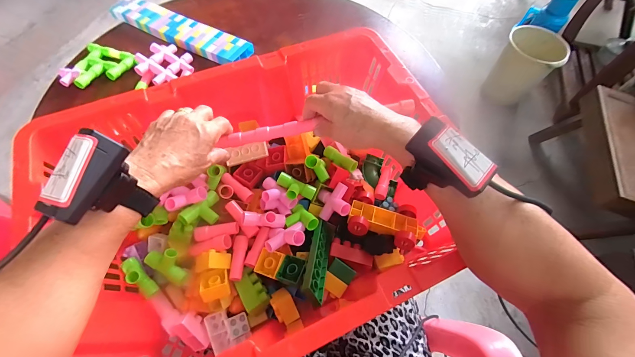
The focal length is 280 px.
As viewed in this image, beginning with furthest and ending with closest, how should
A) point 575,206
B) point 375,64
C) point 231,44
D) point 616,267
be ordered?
1. point 575,206
2. point 616,267
3. point 231,44
4. point 375,64

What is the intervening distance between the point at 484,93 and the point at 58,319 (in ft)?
4.767

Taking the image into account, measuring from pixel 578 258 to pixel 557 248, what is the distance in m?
0.014

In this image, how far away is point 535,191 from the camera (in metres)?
1.042

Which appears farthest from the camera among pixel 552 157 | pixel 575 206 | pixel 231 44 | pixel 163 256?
pixel 552 157

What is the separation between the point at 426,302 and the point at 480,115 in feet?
2.441

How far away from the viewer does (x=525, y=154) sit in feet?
3.578

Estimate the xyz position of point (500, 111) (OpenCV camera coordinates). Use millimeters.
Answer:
(762, -280, 1172)

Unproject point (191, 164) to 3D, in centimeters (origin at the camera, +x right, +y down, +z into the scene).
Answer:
(-13.4, -1.5, 30.0)

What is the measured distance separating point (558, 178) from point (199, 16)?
4.259 ft

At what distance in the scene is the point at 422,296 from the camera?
2.948 feet

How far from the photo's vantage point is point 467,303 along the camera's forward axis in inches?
34.34

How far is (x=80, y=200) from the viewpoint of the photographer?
213 millimetres

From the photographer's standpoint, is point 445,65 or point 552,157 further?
point 445,65

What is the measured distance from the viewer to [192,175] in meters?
0.308

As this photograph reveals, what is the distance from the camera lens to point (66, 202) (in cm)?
20.5

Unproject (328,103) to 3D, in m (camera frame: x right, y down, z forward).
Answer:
(0.012, -0.084, 0.315)

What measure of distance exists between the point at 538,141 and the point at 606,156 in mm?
373

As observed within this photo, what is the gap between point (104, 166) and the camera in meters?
0.222

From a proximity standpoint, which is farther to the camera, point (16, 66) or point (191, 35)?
point (16, 66)

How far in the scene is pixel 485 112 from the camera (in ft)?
3.723

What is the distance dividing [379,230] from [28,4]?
206.7 centimetres

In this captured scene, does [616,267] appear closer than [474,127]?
Yes
